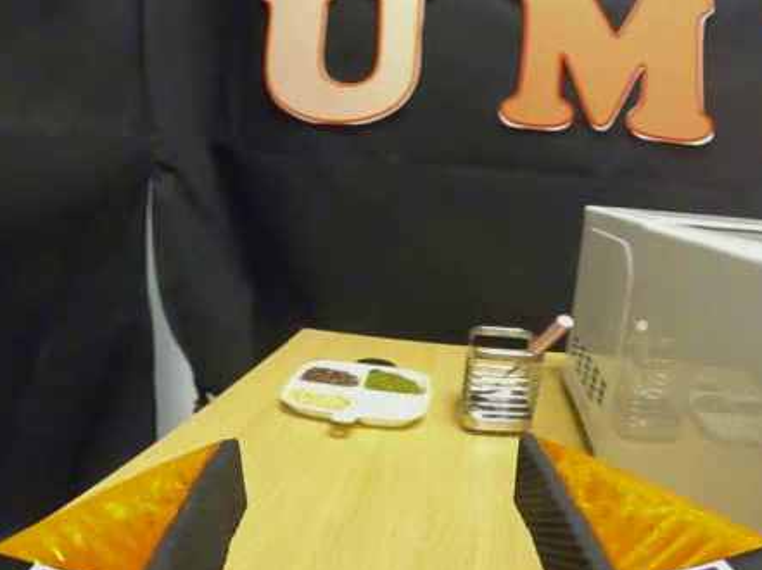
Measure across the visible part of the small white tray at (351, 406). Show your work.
Physical size ≈ 16.2 cm
Edges: (283, 386), (429, 401)
Apparent size = √((429 - 283)² + (401 - 386)²) = 147 px
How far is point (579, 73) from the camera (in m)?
0.85
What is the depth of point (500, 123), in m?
0.89
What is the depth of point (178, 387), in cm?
105.2
